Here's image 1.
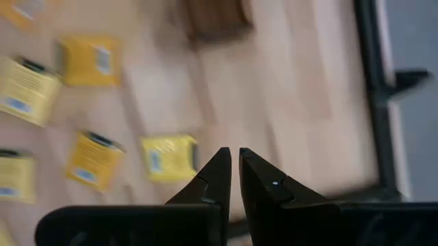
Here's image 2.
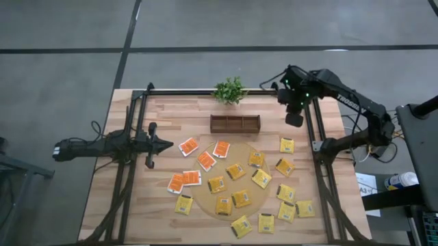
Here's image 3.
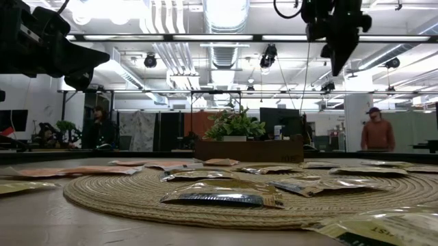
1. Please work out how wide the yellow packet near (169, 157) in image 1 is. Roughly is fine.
roughly 7 cm
